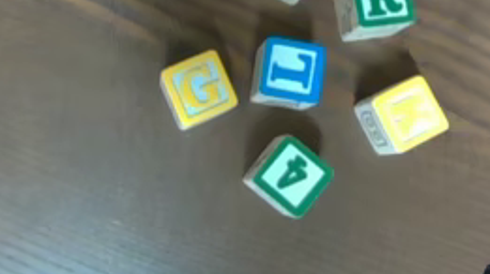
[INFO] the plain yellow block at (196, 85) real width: 1.2 in
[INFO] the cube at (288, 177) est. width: 1.4 in
